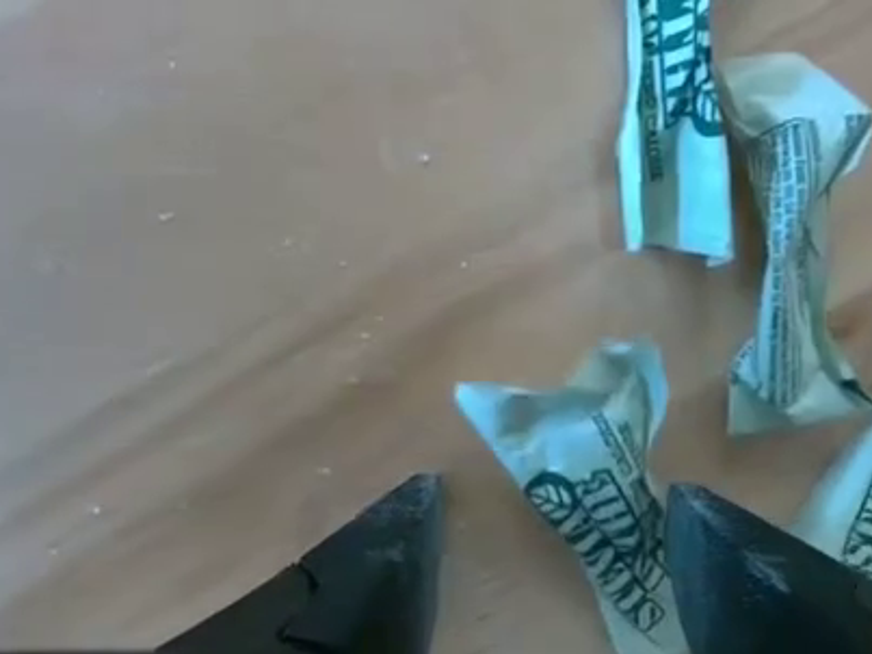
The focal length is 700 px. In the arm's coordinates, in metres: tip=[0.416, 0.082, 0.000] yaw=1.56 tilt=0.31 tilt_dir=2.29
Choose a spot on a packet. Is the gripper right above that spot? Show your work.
Packet: pixel (567, 436)
Where the gripper would land: (562, 518)
Gap right in the image ≈ -0.002 m
Gap up in the image ≈ 0.015 m
Image right, in the arm's axes = (cos(yaw), sin(yaw)) = (cos(1.56), sin(1.56)) = (0.011, 1.000)
Image up, in the arm's axes = (-sin(yaw), cos(yaw)) = (-1.000, 0.011)
Move = gap right · image right + gap up · image up = -0.002 · (0.011, 1.000) + 0.015 · (-1.000, 0.011) = (-0.015, -0.002) m
Goal = tip + move = (0.416, 0.082) + (-0.015, -0.002) = (0.401, 0.080) m
Length of the move = √((-0.015)² + (-0.002)²) = 0.015 m
Lined up (within 0.02 m)? 0.015 < 0.02, so yes
